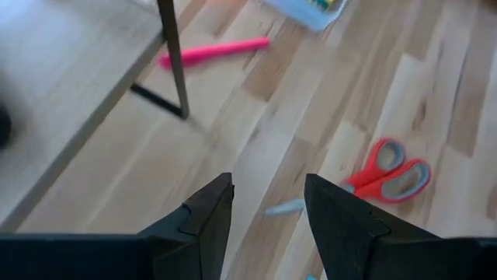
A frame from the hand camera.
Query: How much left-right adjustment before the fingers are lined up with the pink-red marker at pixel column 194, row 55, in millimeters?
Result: From here, 77 mm left.
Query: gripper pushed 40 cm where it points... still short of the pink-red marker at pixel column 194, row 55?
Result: No
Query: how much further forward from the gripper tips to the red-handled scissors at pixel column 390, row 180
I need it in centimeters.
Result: Looks like 16 cm.
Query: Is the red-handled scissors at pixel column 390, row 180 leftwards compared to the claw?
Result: No
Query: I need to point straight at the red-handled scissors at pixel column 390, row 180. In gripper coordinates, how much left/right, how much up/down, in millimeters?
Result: Shift 150 mm right and 82 mm down.
